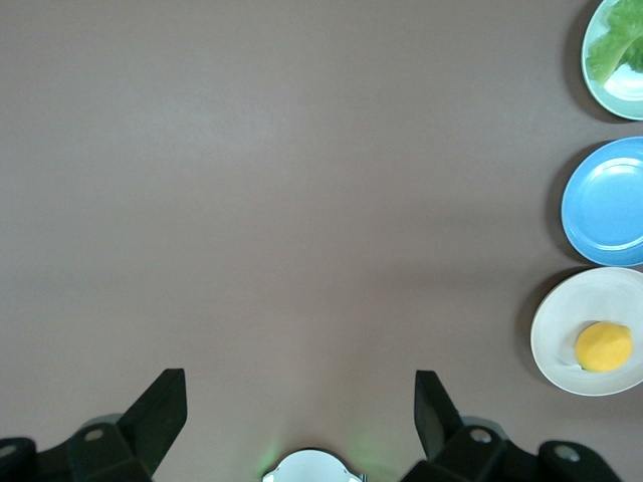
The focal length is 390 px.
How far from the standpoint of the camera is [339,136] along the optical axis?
1.980 ft

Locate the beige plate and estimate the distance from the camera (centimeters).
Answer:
(558,321), 64.1 centimeters

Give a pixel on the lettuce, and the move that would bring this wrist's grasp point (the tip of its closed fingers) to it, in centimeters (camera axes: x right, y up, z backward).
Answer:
(613, 51), offset (41.7, 33.5, -38.0)

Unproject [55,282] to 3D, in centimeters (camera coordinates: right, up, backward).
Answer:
(-47.4, -6.6, -68.0)

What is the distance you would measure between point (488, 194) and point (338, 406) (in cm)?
45.2

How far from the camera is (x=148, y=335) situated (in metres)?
0.694

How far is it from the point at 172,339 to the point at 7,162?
400mm

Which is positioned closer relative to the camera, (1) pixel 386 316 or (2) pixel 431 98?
(2) pixel 431 98

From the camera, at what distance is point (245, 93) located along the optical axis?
597 mm

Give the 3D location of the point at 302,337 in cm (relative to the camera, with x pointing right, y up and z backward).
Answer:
(-3.8, -16.2, -68.2)

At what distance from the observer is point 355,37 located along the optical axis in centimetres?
57.2

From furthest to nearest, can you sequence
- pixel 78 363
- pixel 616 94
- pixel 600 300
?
pixel 78 363 → pixel 600 300 → pixel 616 94

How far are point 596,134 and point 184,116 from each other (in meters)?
0.635

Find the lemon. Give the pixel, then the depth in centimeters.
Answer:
(603, 346), 61.2 centimeters

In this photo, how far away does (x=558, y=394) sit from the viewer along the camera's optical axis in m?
0.684

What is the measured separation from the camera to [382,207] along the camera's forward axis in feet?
2.050

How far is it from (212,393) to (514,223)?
1.982 ft

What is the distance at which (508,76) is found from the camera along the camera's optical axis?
0.575 metres

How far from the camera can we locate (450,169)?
608 mm

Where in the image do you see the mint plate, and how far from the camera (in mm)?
[615,98], 561 mm

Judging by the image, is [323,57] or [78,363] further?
[78,363]
